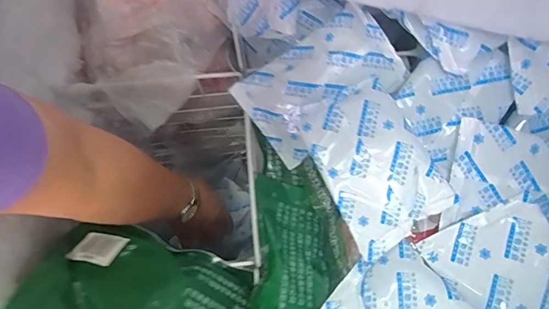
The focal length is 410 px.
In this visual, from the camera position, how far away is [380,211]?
34.8 centimetres

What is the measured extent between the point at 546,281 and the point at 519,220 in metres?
0.051

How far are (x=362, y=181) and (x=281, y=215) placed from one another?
3.96 inches

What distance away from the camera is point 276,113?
0.410 metres

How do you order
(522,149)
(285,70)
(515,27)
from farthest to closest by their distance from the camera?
1. (285,70)
2. (522,149)
3. (515,27)

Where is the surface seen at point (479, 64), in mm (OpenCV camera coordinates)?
(190, -84, 375)

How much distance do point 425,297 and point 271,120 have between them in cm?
21.5

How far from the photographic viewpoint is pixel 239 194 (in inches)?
27.08

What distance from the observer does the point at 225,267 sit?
0.382 m

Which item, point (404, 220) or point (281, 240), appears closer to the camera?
point (404, 220)

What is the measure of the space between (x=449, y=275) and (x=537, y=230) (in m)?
0.080

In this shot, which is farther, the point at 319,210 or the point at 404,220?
the point at 319,210

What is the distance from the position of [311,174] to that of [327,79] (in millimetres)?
99

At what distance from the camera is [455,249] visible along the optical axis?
358 millimetres

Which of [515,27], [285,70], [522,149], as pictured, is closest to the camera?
[515,27]

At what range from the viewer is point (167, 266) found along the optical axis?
35.8cm

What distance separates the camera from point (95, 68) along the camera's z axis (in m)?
0.448

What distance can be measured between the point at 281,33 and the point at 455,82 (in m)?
0.176

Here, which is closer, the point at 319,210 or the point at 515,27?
the point at 515,27

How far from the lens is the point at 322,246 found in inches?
16.02

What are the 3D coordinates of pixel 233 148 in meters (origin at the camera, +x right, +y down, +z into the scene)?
(-0.075, -0.011, 0.729)

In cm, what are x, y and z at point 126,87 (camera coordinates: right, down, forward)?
(-15.5, -7.1, 42.6)

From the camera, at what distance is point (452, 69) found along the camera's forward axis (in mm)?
372
